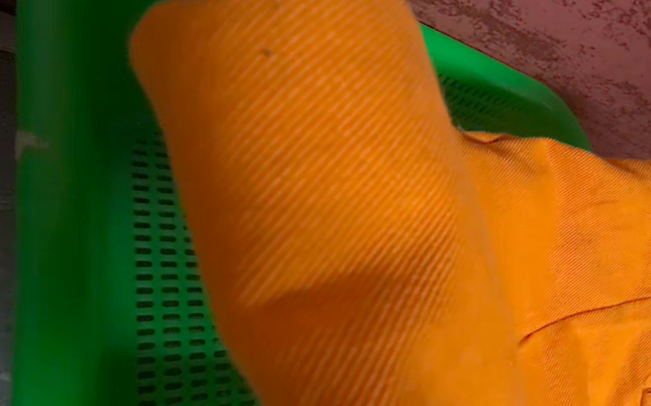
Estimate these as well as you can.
**Question:** please estimate depth for the spot at [548, 311]
Answer in centimeters. Tell me briefly.
**Answer:** Maybe 23cm.

**Question:** please estimate depth for the spot at [51, 80]
Answer in centimeters. Tell me briefly.
**Answer:** Maybe 20cm.

**Question:** please estimate depth for the spot at [73, 42]
Answer in centimeters. Tell me briefly.
**Answer:** Maybe 22cm.

